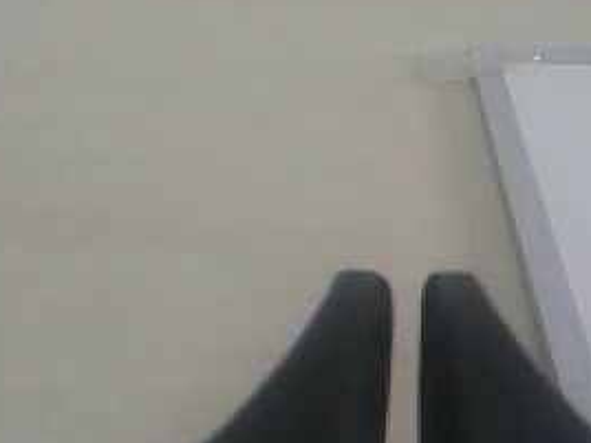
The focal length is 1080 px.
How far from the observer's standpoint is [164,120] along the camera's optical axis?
1.586 ft

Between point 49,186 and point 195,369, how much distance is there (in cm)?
11.7

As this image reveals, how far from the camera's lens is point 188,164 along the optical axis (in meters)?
0.457

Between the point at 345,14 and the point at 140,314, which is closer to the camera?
the point at 140,314

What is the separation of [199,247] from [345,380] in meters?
0.326

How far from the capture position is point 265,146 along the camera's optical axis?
0.467m

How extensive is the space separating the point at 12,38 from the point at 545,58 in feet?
0.842

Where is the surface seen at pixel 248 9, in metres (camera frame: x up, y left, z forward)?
(0.110, 0.025, 0.565)

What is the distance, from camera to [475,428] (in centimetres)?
8.5

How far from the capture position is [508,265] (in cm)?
40.3

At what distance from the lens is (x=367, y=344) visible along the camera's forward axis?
10.4 cm

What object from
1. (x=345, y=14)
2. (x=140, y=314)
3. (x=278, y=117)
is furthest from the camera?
(x=345, y=14)

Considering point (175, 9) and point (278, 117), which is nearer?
point (278, 117)

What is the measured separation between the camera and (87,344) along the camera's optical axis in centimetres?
38.5

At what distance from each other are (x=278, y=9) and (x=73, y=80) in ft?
0.383

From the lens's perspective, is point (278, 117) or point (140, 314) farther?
point (278, 117)

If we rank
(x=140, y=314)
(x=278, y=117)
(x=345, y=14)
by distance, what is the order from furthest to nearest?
(x=345, y=14) → (x=278, y=117) → (x=140, y=314)

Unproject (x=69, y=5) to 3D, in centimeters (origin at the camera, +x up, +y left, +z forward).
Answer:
(11.1, 11.5, 56.6)

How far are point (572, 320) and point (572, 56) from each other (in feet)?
0.609

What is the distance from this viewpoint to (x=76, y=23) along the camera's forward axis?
0.551 m

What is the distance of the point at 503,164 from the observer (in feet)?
1.439

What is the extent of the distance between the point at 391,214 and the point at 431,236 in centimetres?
2.0

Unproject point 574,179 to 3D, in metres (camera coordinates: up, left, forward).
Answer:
(0.016, -0.113, 0.433)
